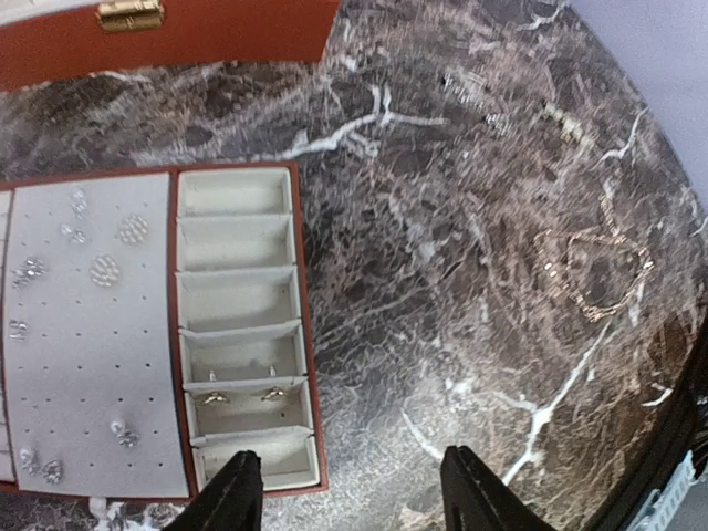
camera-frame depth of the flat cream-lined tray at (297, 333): 6.5 inches
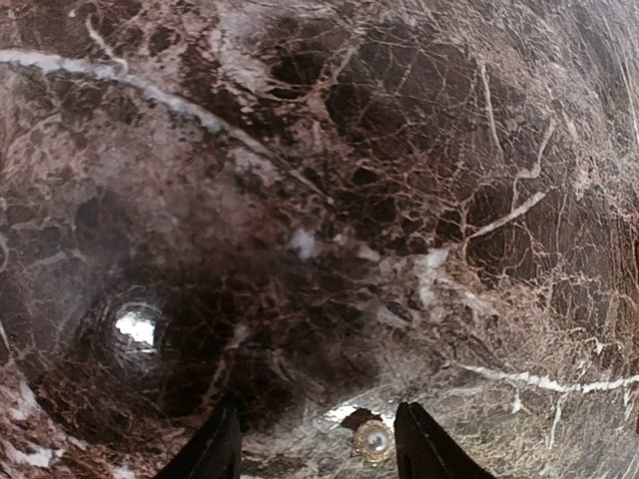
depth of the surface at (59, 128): 3.1 inches
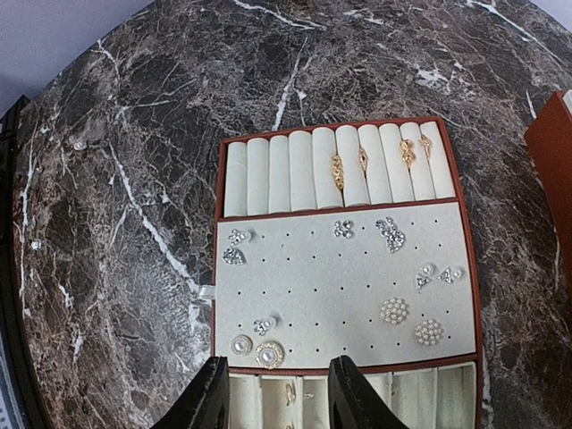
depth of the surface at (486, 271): 6.4 inches
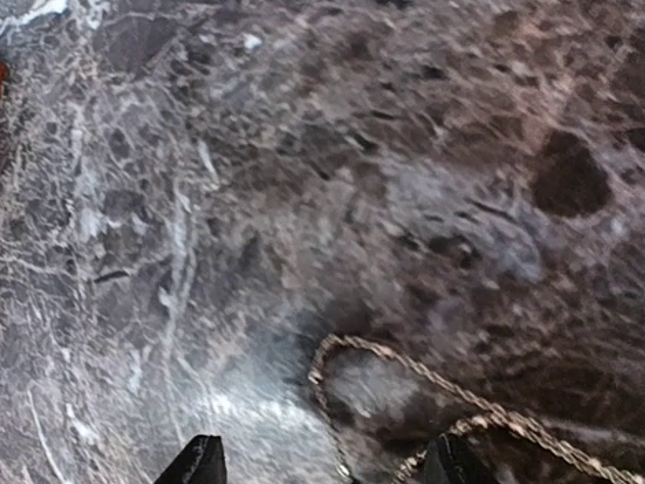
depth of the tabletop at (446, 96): 3.6 inches
